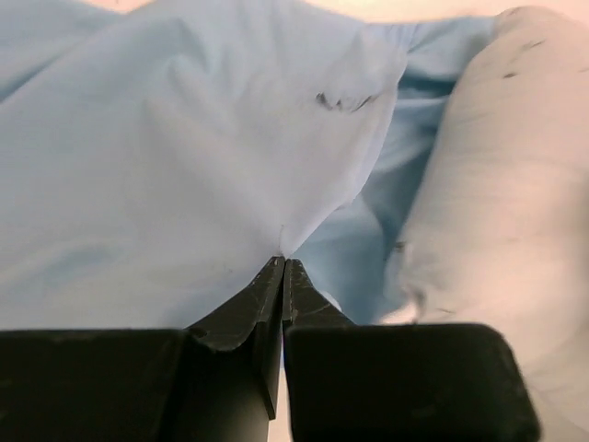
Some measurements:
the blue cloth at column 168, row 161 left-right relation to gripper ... left
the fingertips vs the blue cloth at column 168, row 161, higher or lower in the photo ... lower
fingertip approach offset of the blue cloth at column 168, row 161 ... 0.18 metres
